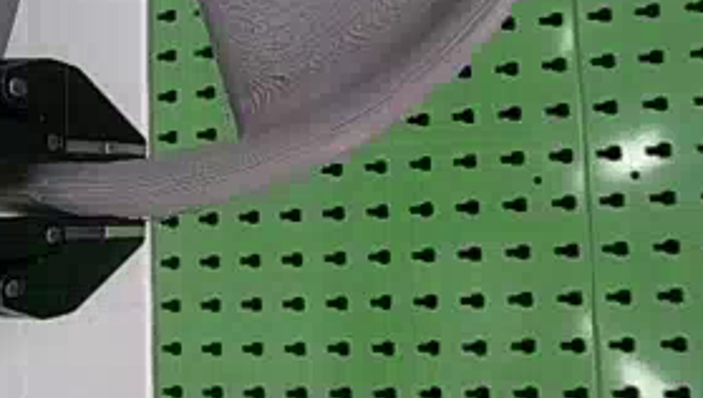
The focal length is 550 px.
Distance of the spot at pixel <404, 280> from the lens? Approximately 598 mm.
I'm wondering how far the spot at pixel <469, 280> is from the spot at pixel <149, 137>. Approximately 411 mm.
How far away from the viewer does the spot at pixel <500, 89> sit? Approximately 588 mm.
Determine whether the spot at pixel <469, 280> is located at a distance greater than 300 mm from the camera. Return a boolean. True
Please give distance of the spot at pixel <548, 222> from the spot at pixel <611, 336>. Approximately 132 mm.
Compute the depth difference, the spot at pixel <154, 238> minus the spot at pixel <611, 336>. Approximately 95 mm.
What's the depth to the spot at pixel <548, 222>? Approximately 573 mm.
How long would a straight line from the spot at pixel <154, 238> to the spot at pixel <500, 89> be? Approximately 434 mm.
